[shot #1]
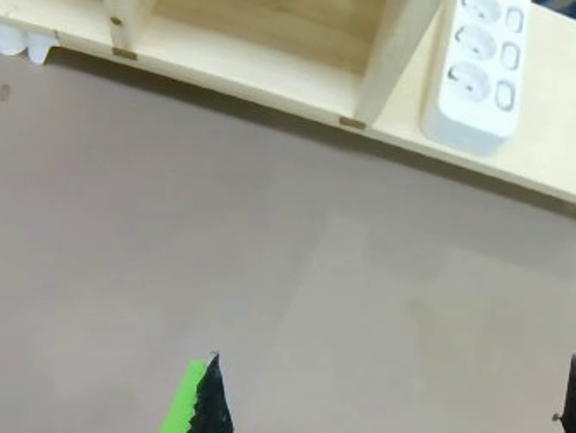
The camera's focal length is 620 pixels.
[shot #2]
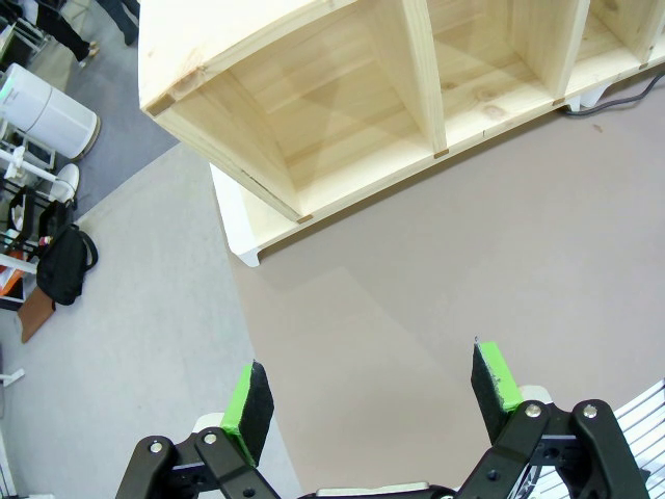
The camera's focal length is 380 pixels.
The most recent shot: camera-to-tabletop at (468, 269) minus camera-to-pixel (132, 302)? -47.7 in
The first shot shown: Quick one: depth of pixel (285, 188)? 20.7 in
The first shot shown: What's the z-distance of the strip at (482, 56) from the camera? 19.3 in
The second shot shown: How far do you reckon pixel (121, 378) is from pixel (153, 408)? 10.2 in
